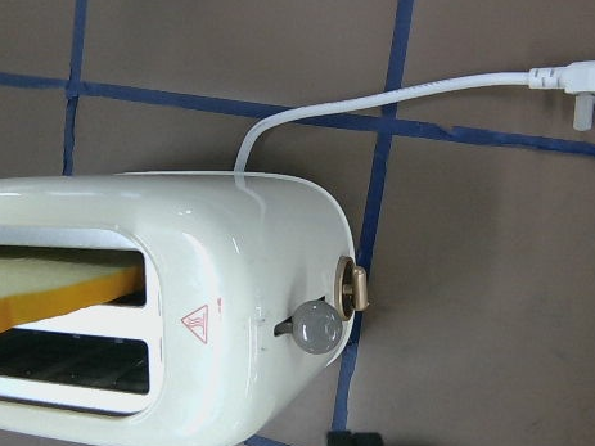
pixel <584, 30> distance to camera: 340 mm
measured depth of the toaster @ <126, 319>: 273 mm
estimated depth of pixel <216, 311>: 251 mm
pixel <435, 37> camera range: 369 mm
